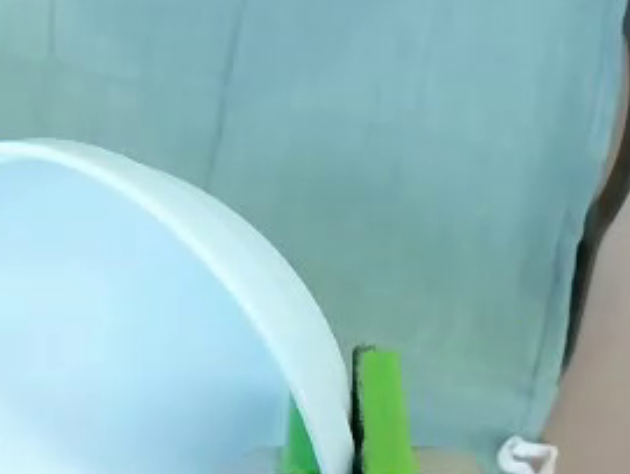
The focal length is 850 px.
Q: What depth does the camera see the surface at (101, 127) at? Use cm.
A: 44.9
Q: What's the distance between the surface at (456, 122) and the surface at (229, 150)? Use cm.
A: 11.6
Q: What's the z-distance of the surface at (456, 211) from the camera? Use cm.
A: 41.2
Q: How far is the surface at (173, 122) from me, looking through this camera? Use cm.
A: 44.0
